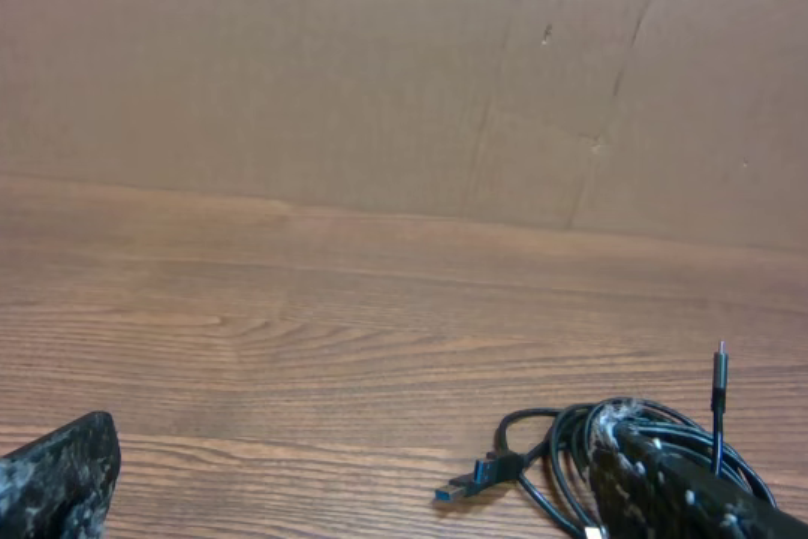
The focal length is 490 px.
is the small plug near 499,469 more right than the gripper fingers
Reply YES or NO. YES.
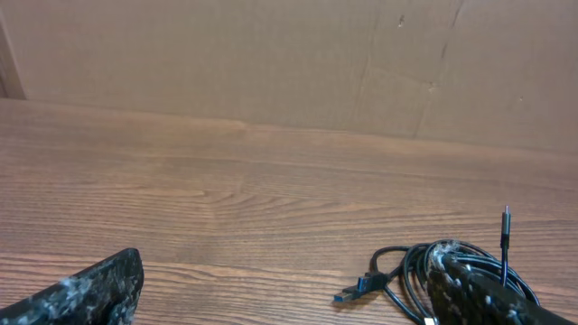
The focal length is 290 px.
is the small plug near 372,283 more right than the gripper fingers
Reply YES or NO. YES.
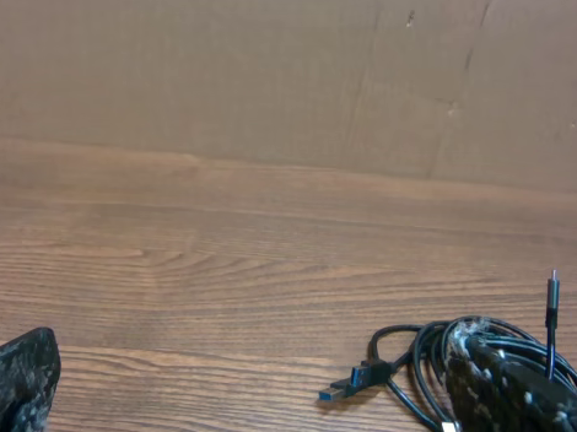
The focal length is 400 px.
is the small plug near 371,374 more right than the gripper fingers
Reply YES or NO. YES.
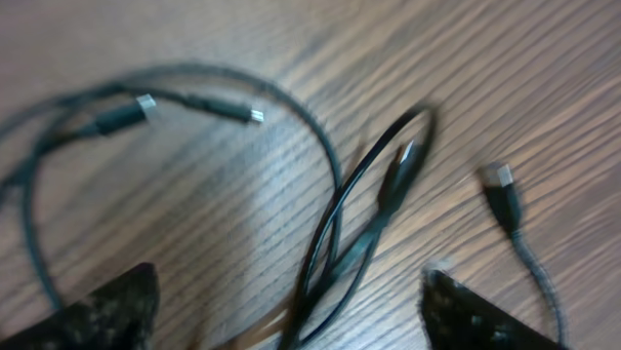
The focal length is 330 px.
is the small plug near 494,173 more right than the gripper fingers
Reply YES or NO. YES.
